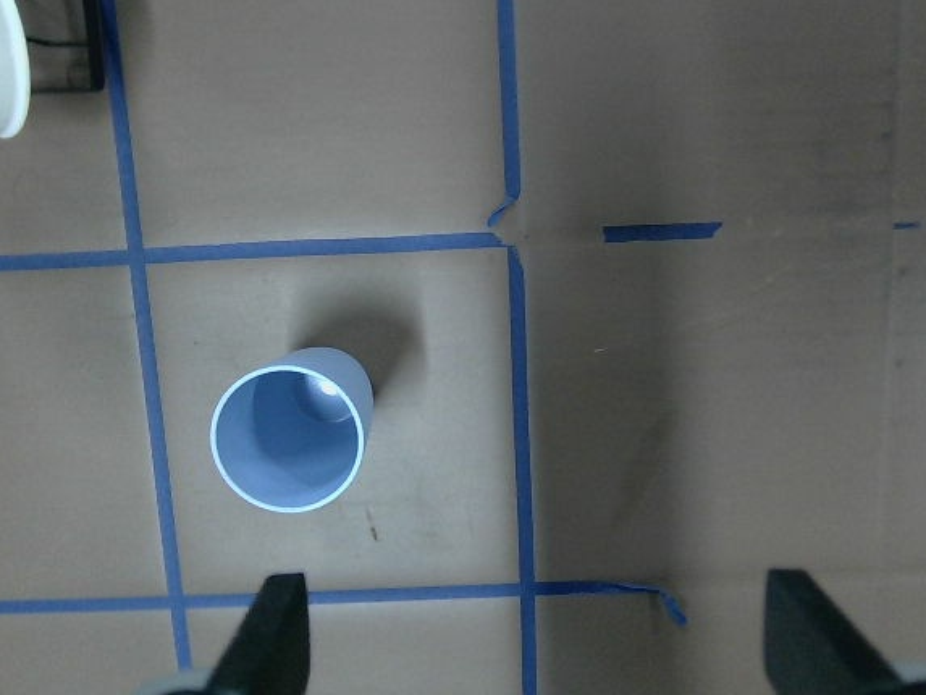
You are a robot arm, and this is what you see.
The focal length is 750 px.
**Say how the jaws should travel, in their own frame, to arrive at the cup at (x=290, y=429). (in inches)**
left by 5.3 inches, down by 2.0 inches, forward by 12.1 inches

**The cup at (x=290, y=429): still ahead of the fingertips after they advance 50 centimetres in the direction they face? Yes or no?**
no

